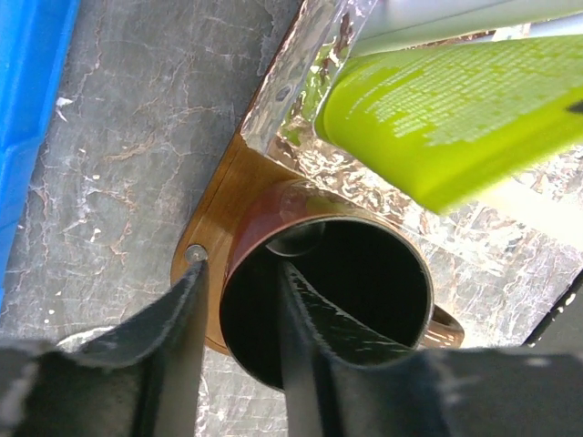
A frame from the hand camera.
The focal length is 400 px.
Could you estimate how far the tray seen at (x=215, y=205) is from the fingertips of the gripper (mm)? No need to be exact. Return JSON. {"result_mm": 59}
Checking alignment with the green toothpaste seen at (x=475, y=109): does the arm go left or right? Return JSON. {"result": "right"}
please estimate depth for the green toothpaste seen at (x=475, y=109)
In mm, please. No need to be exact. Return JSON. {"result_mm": 62}
